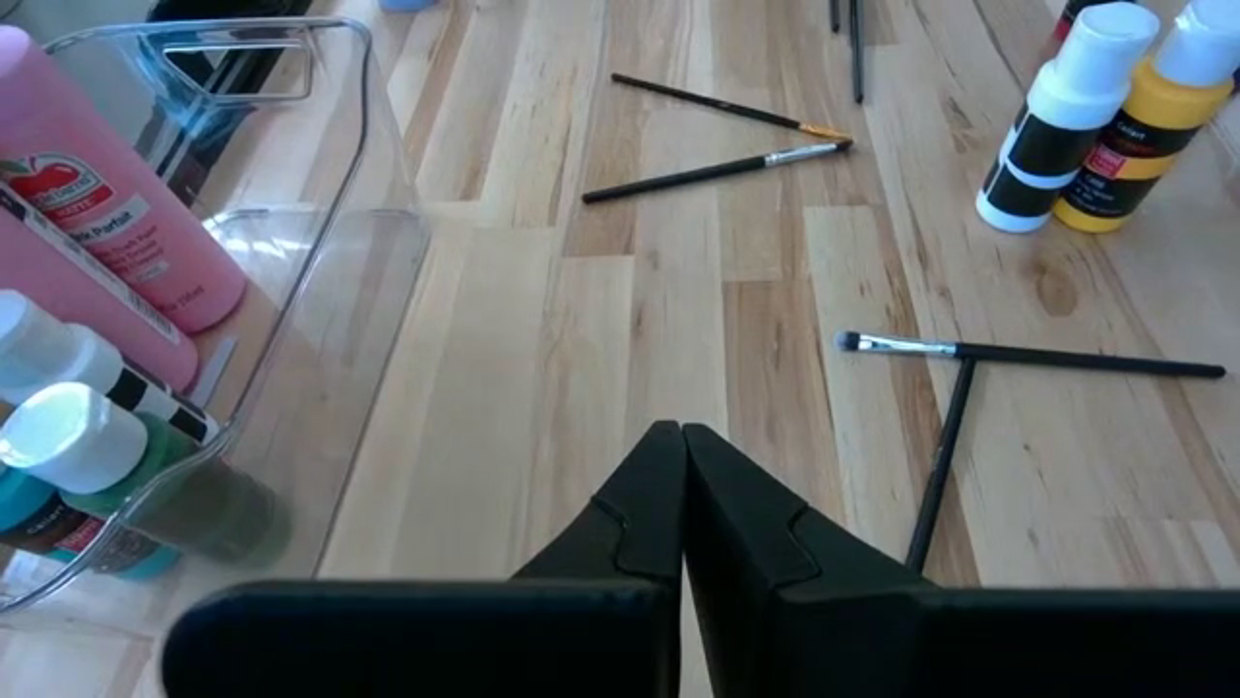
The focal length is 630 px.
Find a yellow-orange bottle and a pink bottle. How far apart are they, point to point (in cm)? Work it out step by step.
Yellow-orange bottle: pixel (1182, 78), depth ~ 24.3 cm
Pink bottle: pixel (74, 171), depth ~ 24.5 cm
Difference in the image plane ~ 43.7 cm
Depth difference = 24.5 - 24.3 = 0.2 cm
Total distance = sqrt(difference in the image plane**2 + depth difference**2) = sqrt(43.7**2 + 0.2**2) = 43.7 cm
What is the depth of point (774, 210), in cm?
33.5
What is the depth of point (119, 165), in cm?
26.0
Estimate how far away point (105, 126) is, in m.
0.256
